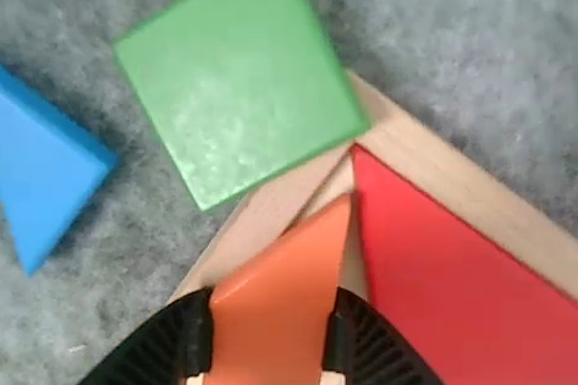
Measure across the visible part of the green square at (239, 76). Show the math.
Real size ≈ 3.5 cm
Opposite edges: (151, 120), (325, 34)
Size in pixels = √((325 − 151)² + (120 − 34)²) = 194 px
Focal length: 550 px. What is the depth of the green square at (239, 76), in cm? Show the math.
Distance from the camera = focal length × real size / size in pixels = 550 × 3.5 / 194 = 9.9 cm
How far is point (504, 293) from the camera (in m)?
0.123
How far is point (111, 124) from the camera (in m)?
0.116
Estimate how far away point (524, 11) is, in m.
0.108
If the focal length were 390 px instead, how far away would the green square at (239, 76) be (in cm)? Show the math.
Distance from the camera = focal length × real size / size in pixels = 390 × 3.5 / 194 = 7.0 cm
